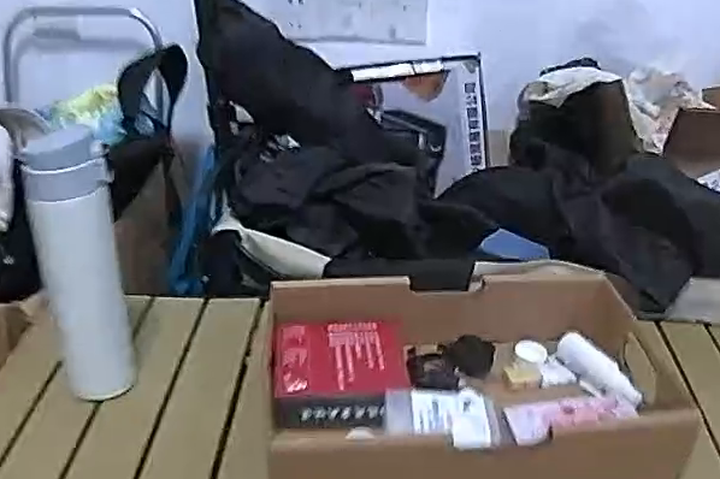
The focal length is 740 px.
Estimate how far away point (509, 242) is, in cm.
95.0
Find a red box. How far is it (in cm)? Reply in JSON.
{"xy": [337, 371], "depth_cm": 58.4}
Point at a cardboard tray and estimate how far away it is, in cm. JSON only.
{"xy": [318, 469], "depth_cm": 47.9}
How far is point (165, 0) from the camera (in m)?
1.11
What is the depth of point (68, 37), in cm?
115.7
